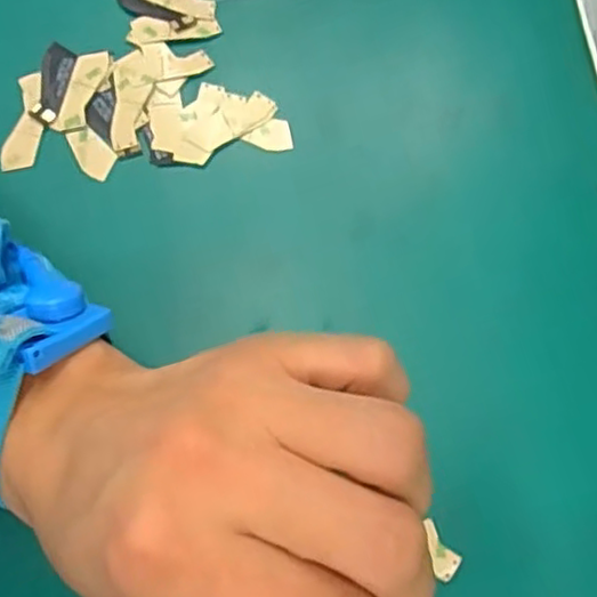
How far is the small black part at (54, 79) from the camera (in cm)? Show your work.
Edge pixels: (64, 46), (40, 120)
True span ~ 3.2 cm
Span in the image = sqrt((64 - 40)**2 + (120 - 46)**2) = 78 px
Focal length ~ 750 px
Depth = focal length * true span / span in the image = 750 * 3.2 / 78 = 30.8 cm
